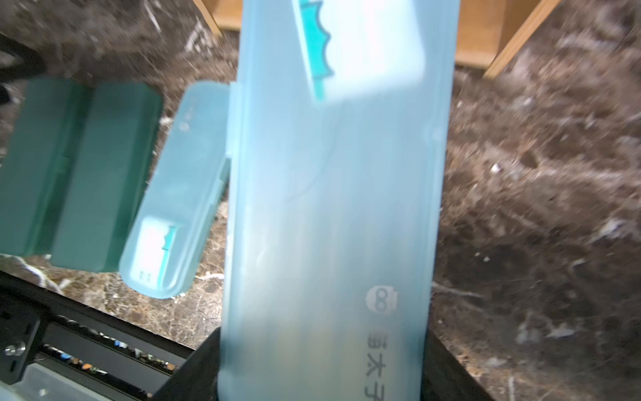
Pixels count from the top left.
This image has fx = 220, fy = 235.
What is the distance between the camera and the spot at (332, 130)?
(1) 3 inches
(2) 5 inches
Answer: 1
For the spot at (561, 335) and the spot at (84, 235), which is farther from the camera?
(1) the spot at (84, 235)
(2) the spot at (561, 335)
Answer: 1
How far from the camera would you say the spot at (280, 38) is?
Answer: 3 inches
